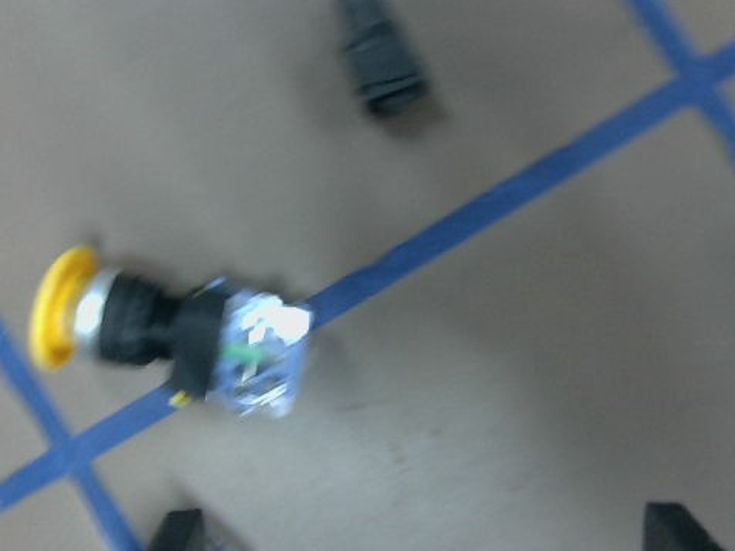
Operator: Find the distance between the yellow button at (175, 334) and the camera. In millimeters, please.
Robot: It's about 207mm away.
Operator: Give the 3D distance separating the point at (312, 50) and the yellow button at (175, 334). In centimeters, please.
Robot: About 10.1cm apart.
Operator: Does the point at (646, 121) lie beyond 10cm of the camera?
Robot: Yes
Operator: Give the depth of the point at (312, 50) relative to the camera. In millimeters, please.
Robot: It's roughly 231mm from the lens.
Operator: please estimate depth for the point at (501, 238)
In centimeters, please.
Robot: 23.3cm from the camera.
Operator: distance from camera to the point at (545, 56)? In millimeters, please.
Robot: Roughly 230mm from the viewpoint.
